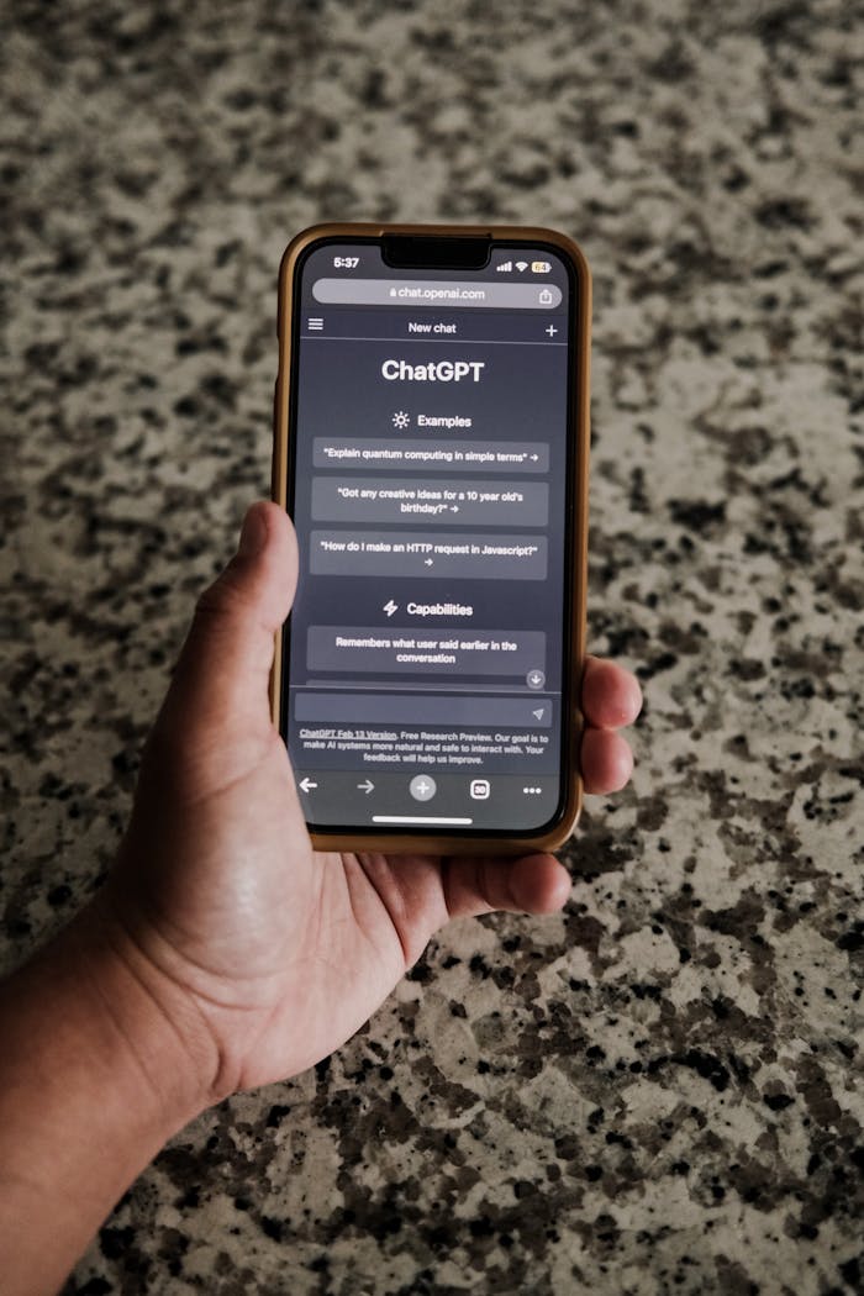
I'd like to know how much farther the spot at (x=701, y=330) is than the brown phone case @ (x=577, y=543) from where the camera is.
5.7 centimetres

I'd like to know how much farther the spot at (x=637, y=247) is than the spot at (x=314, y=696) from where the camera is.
7.0 centimetres

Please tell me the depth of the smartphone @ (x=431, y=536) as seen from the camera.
36.1 centimetres

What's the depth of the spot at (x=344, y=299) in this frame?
36.7 centimetres

